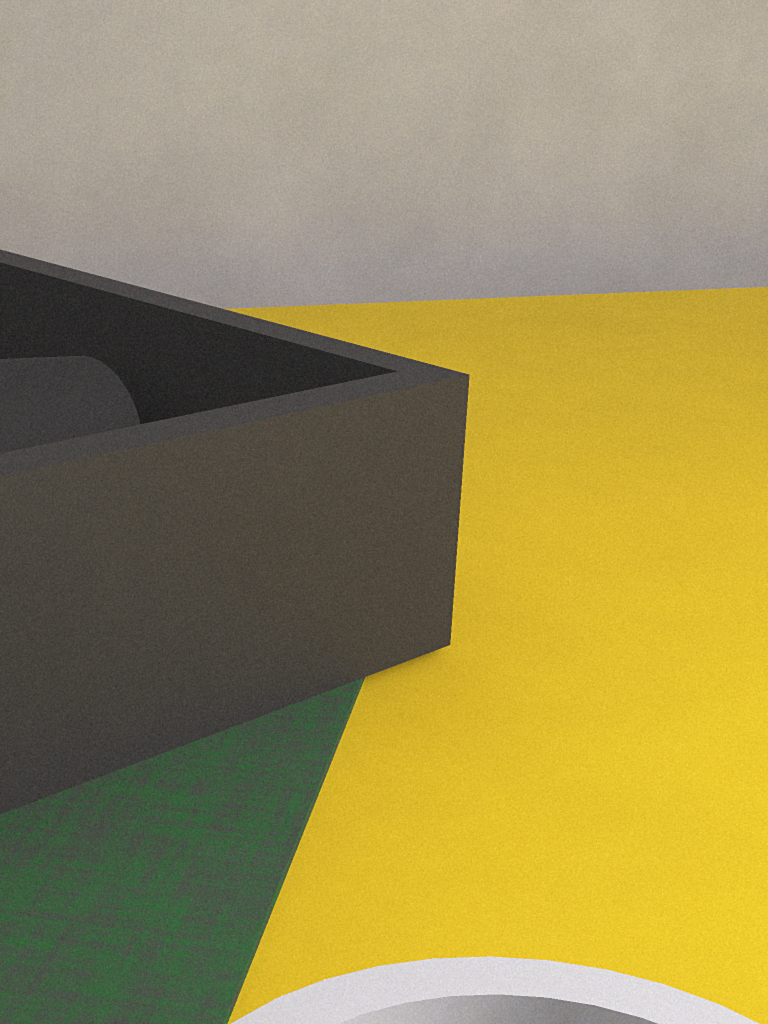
camera range to pixel (98, 362): 51.4 centimeters
which farther pixel (84, 297) vs pixel (133, 699): Pixel (84, 297)
depth of pixel (546, 1000): 24.8 centimeters
lens-to-pixel (334, 574) distance: 44.3 centimeters
distance from camera to pixel (145, 621): 40.0 centimeters
pixel (334, 574) to pixel (359, 509) dist: 1.7 centimeters
pixel (359, 509) distance from viewpoint: 44.4 centimeters
